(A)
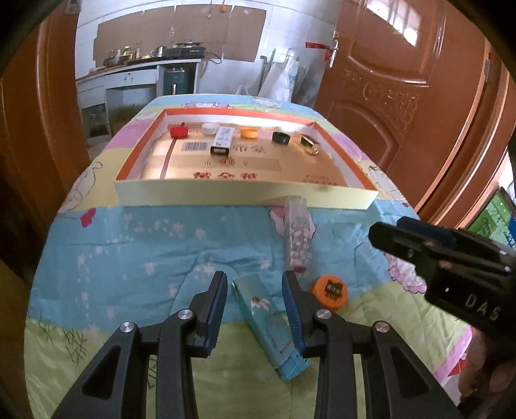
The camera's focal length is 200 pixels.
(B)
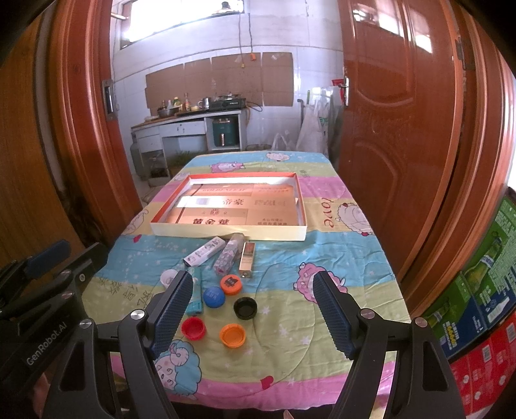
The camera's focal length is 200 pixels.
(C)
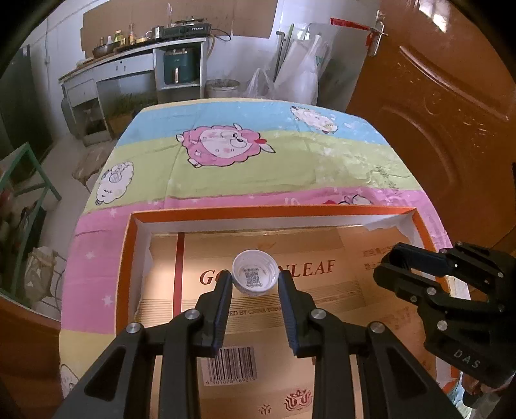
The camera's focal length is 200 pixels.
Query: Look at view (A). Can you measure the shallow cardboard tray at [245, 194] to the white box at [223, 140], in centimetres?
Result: 11.4 cm
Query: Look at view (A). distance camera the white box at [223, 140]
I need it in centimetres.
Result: 25.2 cm
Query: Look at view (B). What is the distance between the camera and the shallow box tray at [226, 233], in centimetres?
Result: 35.2 cm
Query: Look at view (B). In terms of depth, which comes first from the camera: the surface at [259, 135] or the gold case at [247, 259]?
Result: the gold case at [247, 259]
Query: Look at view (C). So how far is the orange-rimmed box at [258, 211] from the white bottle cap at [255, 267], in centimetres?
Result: 4.7 cm
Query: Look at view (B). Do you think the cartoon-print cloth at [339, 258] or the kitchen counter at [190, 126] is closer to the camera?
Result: the cartoon-print cloth
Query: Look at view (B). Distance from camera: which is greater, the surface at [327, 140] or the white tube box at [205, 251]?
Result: the surface at [327, 140]
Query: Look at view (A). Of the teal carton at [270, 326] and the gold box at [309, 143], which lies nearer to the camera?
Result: the teal carton
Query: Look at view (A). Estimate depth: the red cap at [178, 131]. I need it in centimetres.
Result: 26.7 cm
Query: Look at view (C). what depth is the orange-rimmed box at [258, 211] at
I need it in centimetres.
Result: 15.6 cm
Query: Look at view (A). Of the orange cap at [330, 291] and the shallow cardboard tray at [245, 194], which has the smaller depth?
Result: the orange cap
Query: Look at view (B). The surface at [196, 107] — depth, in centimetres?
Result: 194.4 cm
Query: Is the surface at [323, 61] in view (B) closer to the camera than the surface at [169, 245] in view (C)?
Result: no
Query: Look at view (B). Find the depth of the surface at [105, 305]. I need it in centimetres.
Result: 23.4 cm
